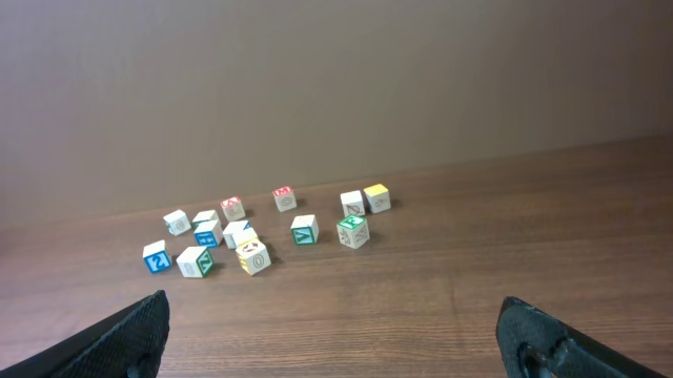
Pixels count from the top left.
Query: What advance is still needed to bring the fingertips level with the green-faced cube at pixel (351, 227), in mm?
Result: 302 millimetres
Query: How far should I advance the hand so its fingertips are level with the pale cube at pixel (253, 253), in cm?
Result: 27.7 centimetres
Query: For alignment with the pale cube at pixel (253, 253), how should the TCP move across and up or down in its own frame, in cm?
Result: left: 10.0 centimetres, then down: 17.7 centimetres
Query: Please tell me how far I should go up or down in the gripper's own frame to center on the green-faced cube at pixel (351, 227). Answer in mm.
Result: down: 154 millimetres
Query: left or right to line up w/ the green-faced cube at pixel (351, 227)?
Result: right
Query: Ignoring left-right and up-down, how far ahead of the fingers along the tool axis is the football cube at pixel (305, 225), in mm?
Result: 328 millimetres
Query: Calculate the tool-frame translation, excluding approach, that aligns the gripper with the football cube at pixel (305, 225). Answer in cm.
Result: left: 4.0 centimetres, then down: 16.6 centimetres
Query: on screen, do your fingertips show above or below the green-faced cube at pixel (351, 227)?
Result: below
